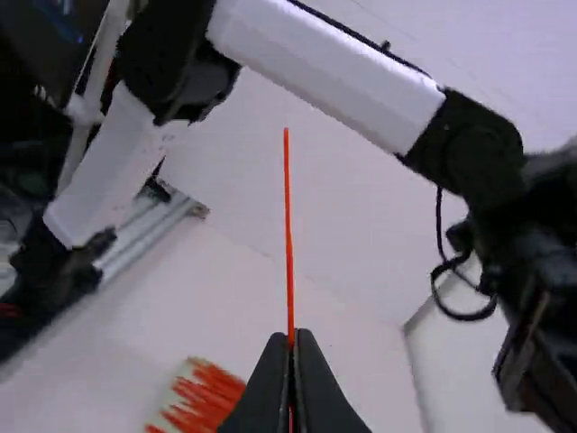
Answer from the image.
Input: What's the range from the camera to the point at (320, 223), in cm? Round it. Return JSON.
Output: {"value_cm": 89}
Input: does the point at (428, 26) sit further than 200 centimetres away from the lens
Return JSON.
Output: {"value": false}
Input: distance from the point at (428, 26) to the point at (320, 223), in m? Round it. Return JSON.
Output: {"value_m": 0.48}
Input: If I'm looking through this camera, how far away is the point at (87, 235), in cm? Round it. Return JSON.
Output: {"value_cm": 38}
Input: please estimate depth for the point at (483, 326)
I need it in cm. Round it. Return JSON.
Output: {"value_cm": 75}
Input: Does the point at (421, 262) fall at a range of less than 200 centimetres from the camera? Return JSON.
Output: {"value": true}
